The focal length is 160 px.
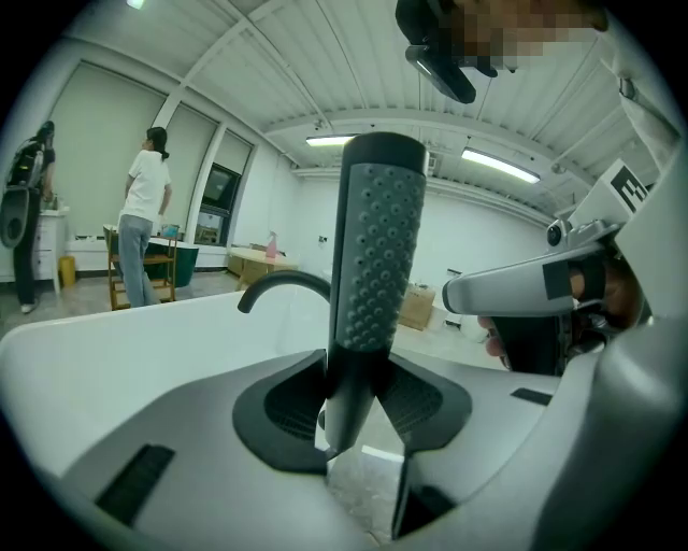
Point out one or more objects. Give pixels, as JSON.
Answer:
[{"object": "person", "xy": [141, 227]}]

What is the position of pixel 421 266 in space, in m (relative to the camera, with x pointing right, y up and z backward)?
(1.462, 0.130, -2.953)

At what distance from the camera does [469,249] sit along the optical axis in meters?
2.642

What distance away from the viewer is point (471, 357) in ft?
5.450

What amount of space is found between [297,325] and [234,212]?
274.4 centimetres

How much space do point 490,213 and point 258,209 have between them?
462.2cm

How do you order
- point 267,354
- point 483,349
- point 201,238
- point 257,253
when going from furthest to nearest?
point 201,238
point 483,349
point 257,253
point 267,354

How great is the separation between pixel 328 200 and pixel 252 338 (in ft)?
11.215

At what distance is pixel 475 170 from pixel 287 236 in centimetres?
421.2

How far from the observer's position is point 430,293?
7.256 ft

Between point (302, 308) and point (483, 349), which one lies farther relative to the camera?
point (483, 349)

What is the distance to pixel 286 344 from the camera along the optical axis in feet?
3.318

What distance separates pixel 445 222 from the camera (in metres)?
2.758

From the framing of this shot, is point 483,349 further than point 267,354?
Yes

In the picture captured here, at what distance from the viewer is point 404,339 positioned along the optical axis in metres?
1.871

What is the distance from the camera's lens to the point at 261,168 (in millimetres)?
2667

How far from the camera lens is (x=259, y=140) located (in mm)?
2360

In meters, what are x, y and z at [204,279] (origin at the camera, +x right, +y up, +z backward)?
(-2.153, -0.094, -2.011)
